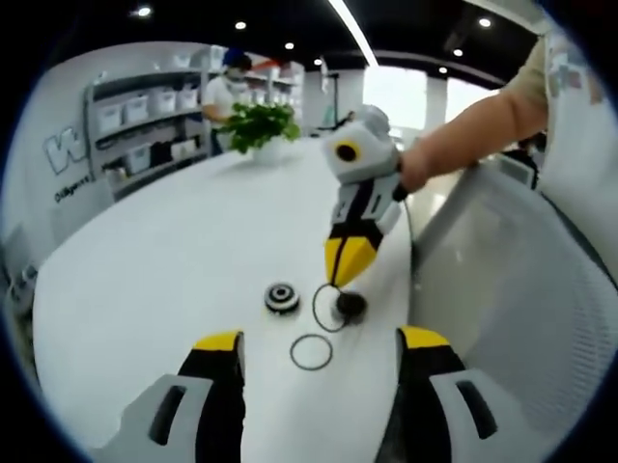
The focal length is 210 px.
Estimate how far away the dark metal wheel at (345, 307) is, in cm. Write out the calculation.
Actual size ≈ 3.7 cm
Endpoints: (333, 306), (366, 310)
Size in the image = √((366 - 333)² + (310 - 306)²) = 33 px
Distance from the camera = focal length · actual size / size in the image = 210 · 3.7 / 33 = 23.5 cm
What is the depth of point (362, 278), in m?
0.284
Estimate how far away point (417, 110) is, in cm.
368.7
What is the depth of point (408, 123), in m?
3.940
